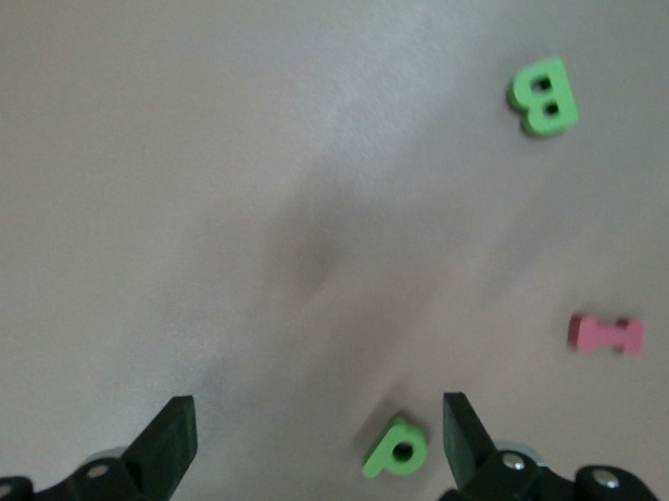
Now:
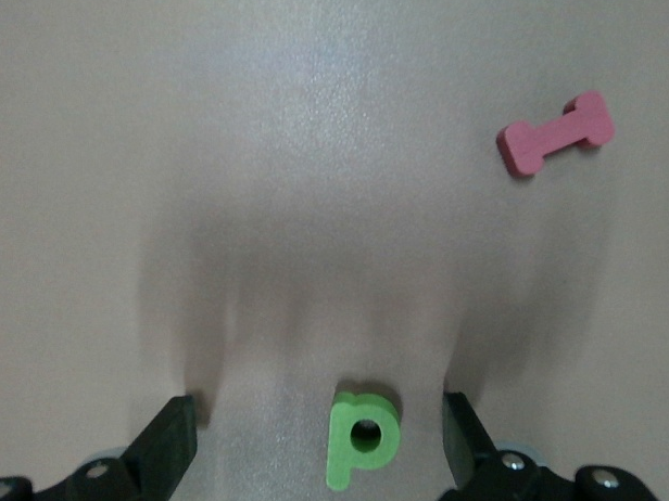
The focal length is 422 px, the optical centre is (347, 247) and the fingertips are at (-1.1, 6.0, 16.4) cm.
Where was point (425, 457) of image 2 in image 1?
[439, 469]
